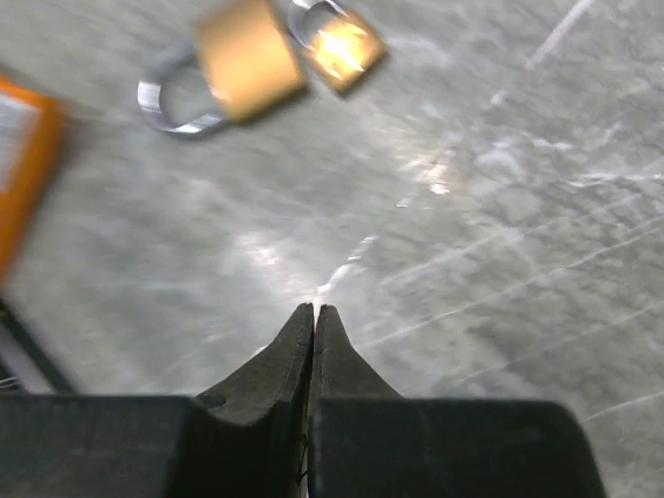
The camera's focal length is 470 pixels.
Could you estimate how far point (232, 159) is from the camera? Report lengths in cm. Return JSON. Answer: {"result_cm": 28.4}
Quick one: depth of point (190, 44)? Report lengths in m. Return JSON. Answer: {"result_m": 0.293}
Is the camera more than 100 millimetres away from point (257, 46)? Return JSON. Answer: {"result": true}
